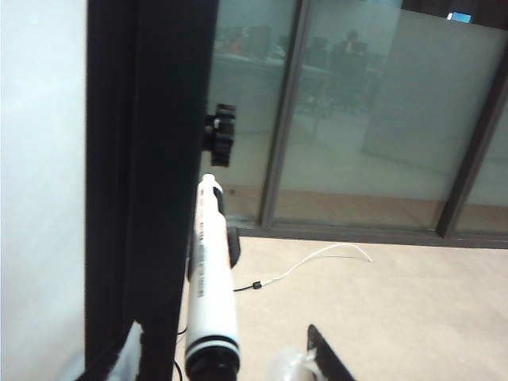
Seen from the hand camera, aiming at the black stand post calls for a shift up.
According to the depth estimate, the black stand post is 11.5 centimetres from the camera.
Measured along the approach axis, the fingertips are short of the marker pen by 2.8 centimetres.
